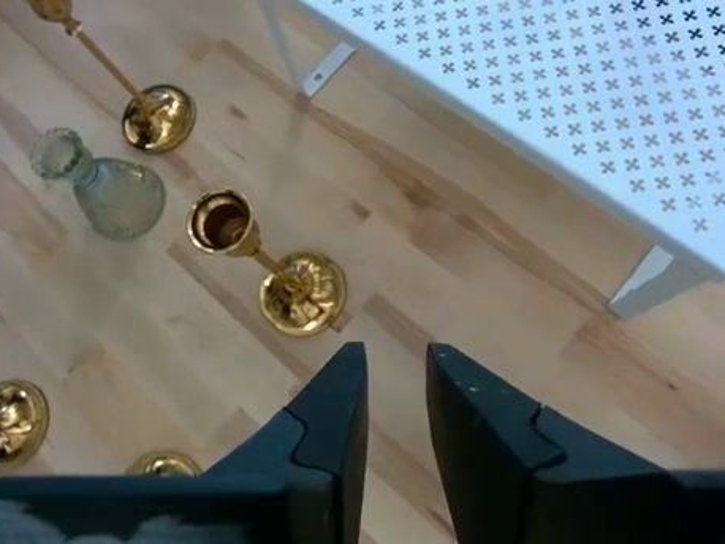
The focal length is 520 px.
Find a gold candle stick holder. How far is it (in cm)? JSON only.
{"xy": [303, 291], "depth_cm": 38.1}
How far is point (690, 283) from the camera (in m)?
0.254
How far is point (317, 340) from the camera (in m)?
0.381
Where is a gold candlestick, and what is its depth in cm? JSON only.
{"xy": [162, 464], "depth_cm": 36.9}
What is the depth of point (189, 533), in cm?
3.4
